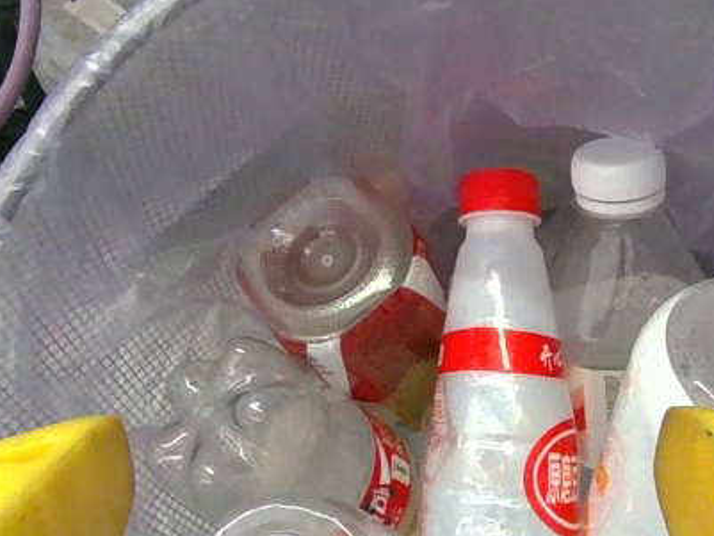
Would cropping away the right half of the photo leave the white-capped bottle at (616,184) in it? no
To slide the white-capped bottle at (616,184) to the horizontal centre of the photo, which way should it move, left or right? left
